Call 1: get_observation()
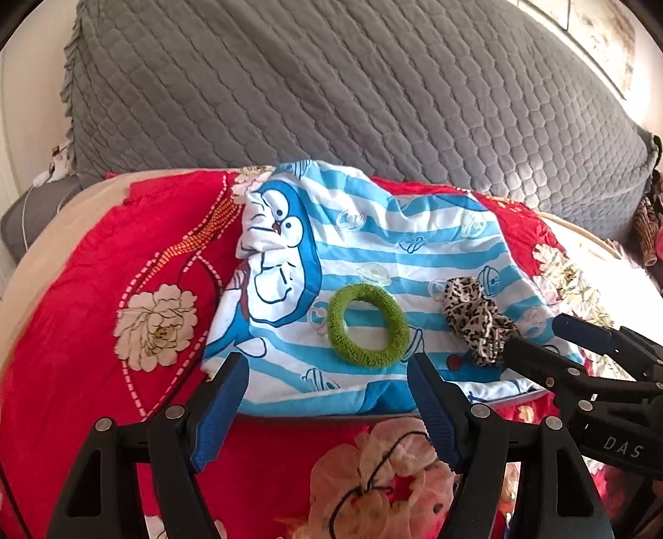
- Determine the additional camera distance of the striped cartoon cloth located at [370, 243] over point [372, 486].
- approximately 8.0 in
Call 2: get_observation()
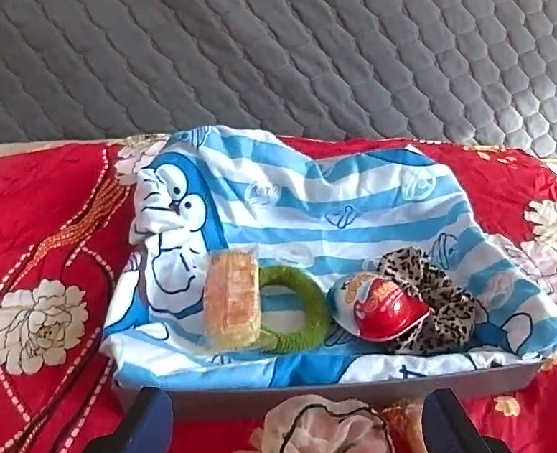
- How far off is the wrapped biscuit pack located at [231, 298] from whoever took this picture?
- approximately 11.8 in
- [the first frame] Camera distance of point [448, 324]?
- approximately 9.9 in
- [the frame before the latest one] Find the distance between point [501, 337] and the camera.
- approximately 7.9 in
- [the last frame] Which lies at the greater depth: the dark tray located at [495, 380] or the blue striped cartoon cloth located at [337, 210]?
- the blue striped cartoon cloth
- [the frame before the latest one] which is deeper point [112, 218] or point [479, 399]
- point [112, 218]
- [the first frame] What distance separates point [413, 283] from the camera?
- approximately 11.4 in
